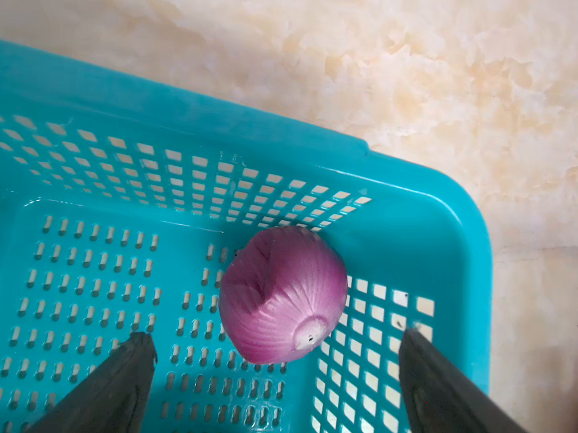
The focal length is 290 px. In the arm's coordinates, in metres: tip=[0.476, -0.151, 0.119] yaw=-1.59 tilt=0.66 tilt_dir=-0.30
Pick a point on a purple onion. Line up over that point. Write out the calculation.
Purple onion: pixel (282, 297)
Where the gripper would land: (251, 317)
Gap right in the image ≈ 0.014 m
Gap up in the image ≈ 0.008 m
Image right, in the arm's axes = (cos(yaw), sin(yaw)) = (cos(-1.59), sin(-1.59)) = (-0.019, -1.000)
Image up, in the arm's axes = (-sin(yaw), cos(yaw)) = (1.000, -0.019)
Move = gap right × image right + gap up × image up = 0.014 × (-0.019, -1.000) + 0.008 × (1.000, -0.019) = (0.008, -0.014) m
Goal = tip + move = (0.476, -0.151) + (0.008, -0.014) = (0.484, -0.165) m
Distance to move = √(0.008² + (-0.014)²) = 0.016 m
Lined up already (within 0.02 m)? 0.016 < 0.02, so yes
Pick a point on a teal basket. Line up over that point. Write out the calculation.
Teal basket: pixel (430, 208)
Where the gripper would land: (251, 317)
Gap right in the image ≈ 0.071 m
Gap up in the image ≈ 0.045 m
Image right, in the arm's axes = (cos(yaw), sin(yaw)) = (cos(-1.59), sin(-1.59)) = (-0.019, -1.000)
Image up, in the arm's axes = (-sin(yaw), cos(yaw)) = (1.000, -0.019)
Move = gap right × image right + gap up × image up = 0.071 × (-0.019, -1.000) + 0.045 × (1.000, -0.019) = (0.044, -0.072) m
Goal = tip + move = (0.476, -0.151) + (0.044, -0.072) = (0.520, -0.223) m
Distance to move = √(0.044² + (-0.072)²) = 0.084 m
Lined up already (within 0.02 m)? 0.084 ≥ 0.02, so no
